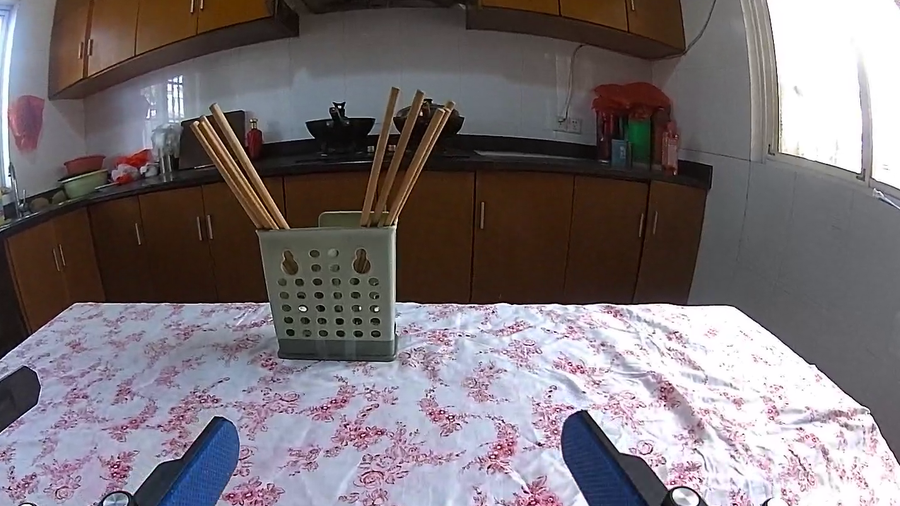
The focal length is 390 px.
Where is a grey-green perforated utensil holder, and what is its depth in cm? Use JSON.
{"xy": [330, 276], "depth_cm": 35.7}
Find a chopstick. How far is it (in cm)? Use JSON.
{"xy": [364, 219], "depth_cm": 33.2}
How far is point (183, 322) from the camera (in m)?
0.470
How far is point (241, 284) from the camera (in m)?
1.595
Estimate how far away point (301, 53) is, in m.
1.669
